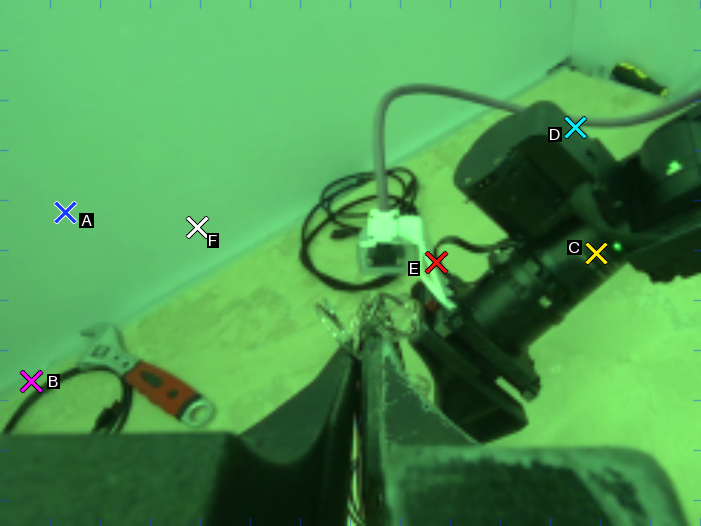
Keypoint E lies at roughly 325 mm from the camera.
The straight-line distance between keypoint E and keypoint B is 582 mm.
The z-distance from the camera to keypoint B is 636 mm.
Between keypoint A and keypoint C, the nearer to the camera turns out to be keypoint C.
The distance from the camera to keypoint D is 258 mm.
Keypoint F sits 682 mm from the camera.
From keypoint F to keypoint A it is 156 mm.
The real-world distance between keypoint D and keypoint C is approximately 73 mm.
